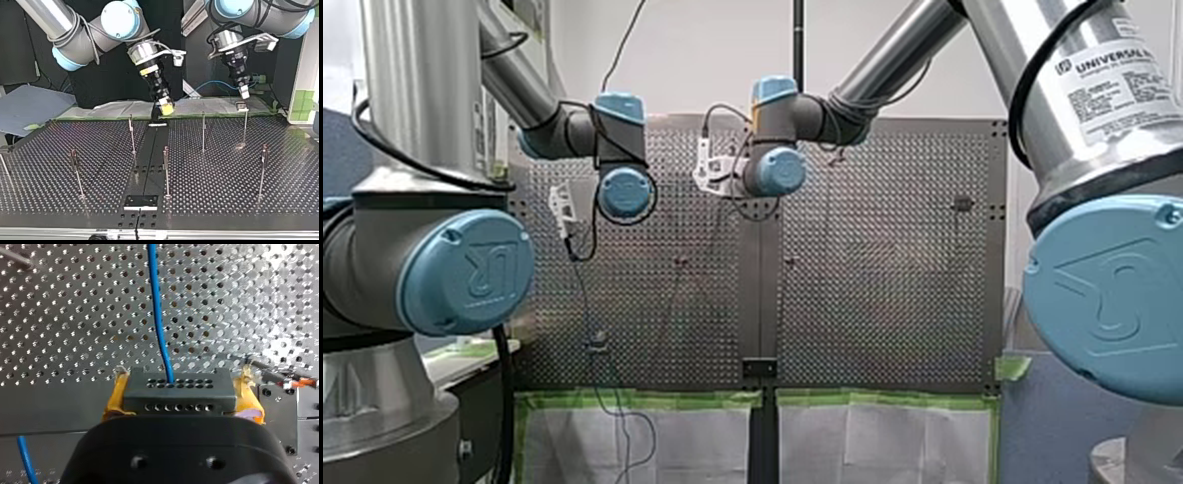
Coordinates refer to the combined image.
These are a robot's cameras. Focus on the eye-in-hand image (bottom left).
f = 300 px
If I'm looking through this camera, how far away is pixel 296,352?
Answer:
0.384 m
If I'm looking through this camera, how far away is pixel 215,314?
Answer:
0.384 m
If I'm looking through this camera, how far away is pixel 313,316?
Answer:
0.377 m
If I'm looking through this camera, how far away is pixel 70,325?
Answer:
0.396 m
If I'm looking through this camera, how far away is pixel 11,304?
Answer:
0.399 m
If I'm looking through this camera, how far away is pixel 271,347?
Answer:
0.385 m
